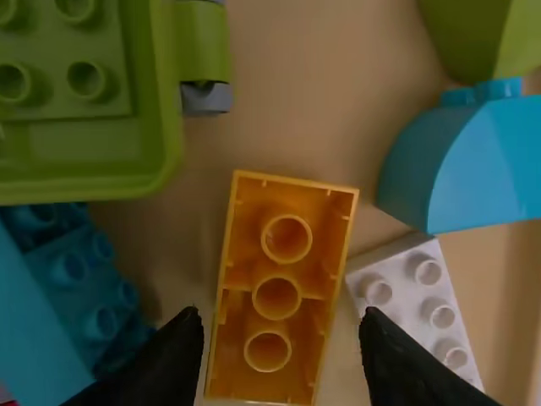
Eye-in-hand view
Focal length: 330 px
distance camera the upturned orange block at column 277, row 298
Use cm. Answer: 8.6
If I drew a straight line from the surface at column 200, row 300 to the surface at column 255, row 28, how long would it be? Use cm. Answer: 8.6
Please tell me the depth of the surface at column 277, row 90 as seen from the camera. Use cm. Answer: 9.7
Determine the distance from the upturned orange block at column 277, row 298 to the surface at column 324, row 60. Use cm. Answer: 6.9
Is the surface at column 324, row 315 or the surface at column 454, row 341 the nearer one? Answer: surface at column 324, row 315
The surface at column 200, row 300 closer than 26 cm to the lens? Return a boolean. Answer: True
Need depth of the surface at column 332, row 90 from the camera. Use cm. Answer: 9.8
